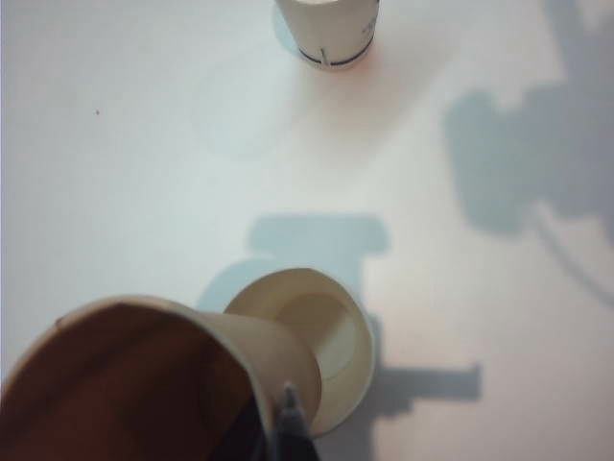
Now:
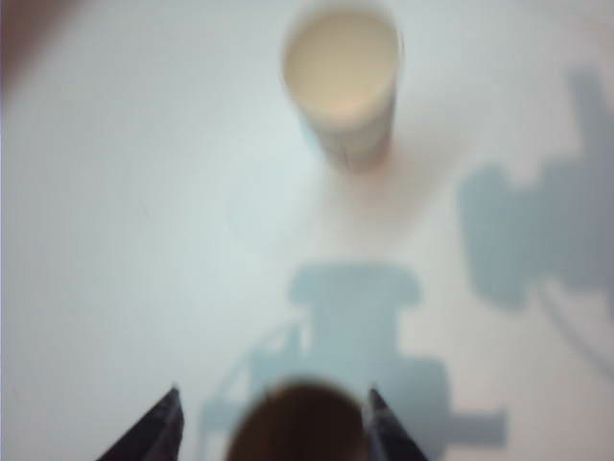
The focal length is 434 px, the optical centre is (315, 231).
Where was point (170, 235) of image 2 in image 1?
[132, 138]
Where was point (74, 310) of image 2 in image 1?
[28, 220]
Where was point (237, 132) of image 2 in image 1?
[205, 21]
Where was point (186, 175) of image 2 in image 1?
[148, 70]
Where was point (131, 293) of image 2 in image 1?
[92, 200]
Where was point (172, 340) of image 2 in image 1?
[140, 249]
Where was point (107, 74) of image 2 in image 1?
out of view
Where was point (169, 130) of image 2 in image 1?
[126, 19]
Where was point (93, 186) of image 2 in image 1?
[42, 83]
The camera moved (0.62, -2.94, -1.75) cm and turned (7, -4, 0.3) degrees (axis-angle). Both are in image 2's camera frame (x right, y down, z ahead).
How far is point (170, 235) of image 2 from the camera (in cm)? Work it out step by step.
Same point in image 1: (132, 138)
Lens distortion: small
Without the rotation = (132, 138) rotated by (-7, 4, -0.3) degrees = (169, 195)
Parallax in y = 195 - 235 = -40 px
Pixels from centre = 195 - 231 = -36 px
Depth = (focal length · move down - pixels from centre · move ahead) / parallax = (434 · (-2.94) - (-36) · (-1.75)) / (-40) = (-1275.96 - 63) / (-40) = -1338.96 / (-40) = 33.5 cm
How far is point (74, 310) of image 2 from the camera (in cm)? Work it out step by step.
Same point in image 1: (28, 220)
Lens distortion: small
Without the rotation = (28, 220) rotated by (-7, 4, -0.3) degrees = (69, 274)
Parallax in y = 274 - 310 = -36 px
Pixels from centre = 274 - 231 = 43 px
Depth = (focal length · move down - pixels from centre · move ahead) / parallax = (434 · (-2.94) - 43 · (-1.75)) / (-36) = (-1275.96 - (-75.25)) / (-36) = -1200.71 / (-36) = 33.4 cm
